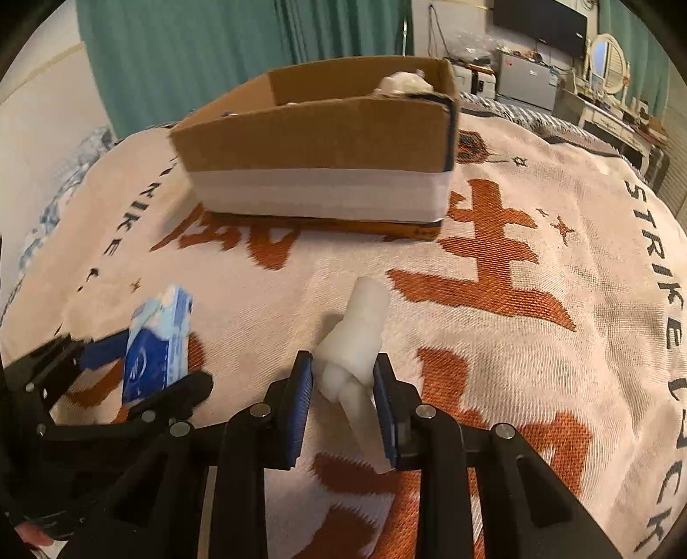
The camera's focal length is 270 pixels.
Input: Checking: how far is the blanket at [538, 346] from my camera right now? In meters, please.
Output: 0.125 meters
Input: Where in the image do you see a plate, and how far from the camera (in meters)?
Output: not found
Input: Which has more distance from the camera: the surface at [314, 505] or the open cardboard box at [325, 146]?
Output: the open cardboard box at [325, 146]
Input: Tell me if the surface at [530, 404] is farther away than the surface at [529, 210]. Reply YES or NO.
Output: NO
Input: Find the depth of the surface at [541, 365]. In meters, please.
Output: 0.116 meters
